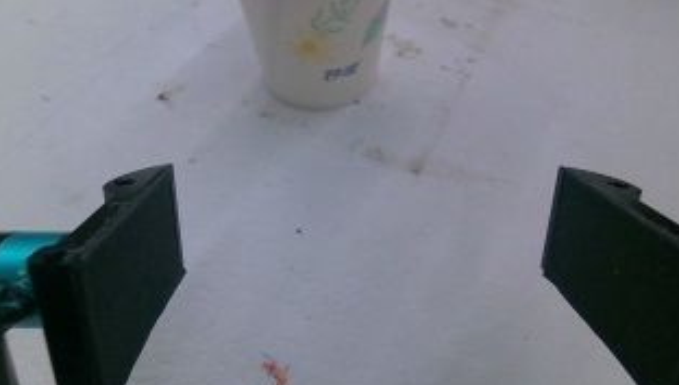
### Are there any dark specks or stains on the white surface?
Yes, there are several.

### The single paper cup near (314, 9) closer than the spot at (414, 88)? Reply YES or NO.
YES.

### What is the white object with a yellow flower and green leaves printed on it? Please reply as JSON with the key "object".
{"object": "paper cup"}

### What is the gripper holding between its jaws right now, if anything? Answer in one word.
Nothing

